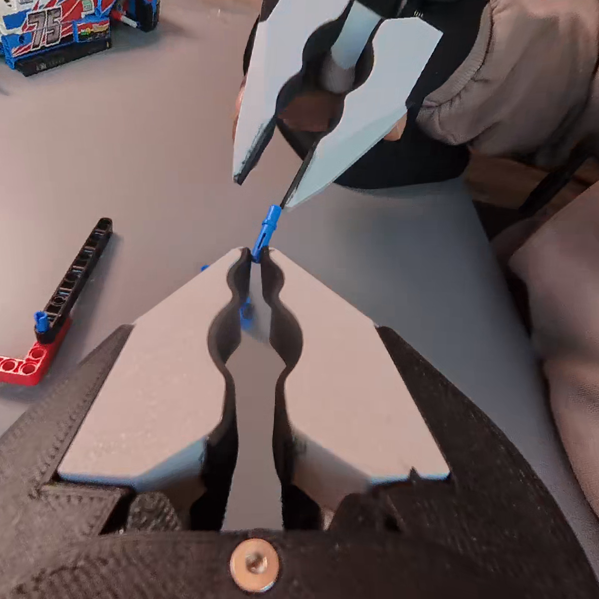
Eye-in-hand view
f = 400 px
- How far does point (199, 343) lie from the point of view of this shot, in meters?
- 0.089 m
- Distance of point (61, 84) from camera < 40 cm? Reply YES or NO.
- YES
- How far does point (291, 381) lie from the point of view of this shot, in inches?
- 3.2 in
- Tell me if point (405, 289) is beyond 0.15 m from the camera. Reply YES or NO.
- YES
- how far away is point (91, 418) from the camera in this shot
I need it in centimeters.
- 7.0 cm
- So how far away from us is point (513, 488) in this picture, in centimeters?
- 6.8 cm
